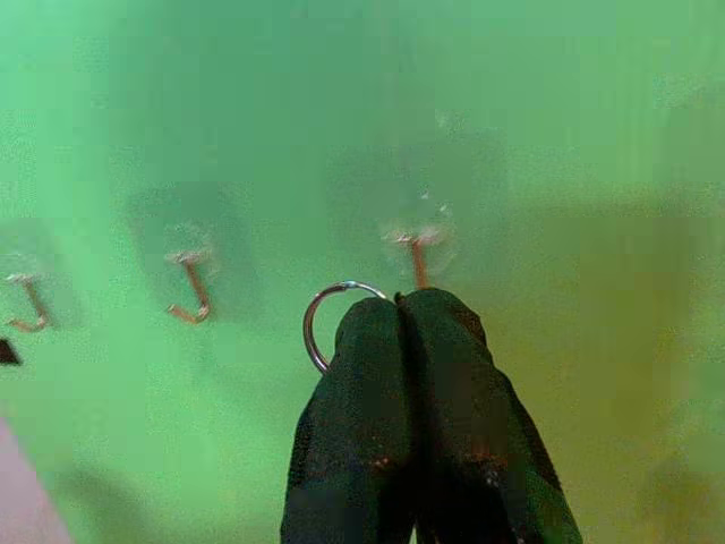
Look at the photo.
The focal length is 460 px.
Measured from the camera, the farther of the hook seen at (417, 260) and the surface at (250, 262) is the surface at (250, 262).
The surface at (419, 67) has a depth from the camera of 0.105 m.
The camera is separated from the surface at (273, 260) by 0.142 m.
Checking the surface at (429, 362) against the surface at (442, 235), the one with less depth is the surface at (429, 362).
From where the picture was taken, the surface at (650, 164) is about 0.097 m away.
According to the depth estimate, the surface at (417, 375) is 0.073 m from the camera.
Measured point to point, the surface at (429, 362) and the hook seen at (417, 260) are 0.056 m apart.
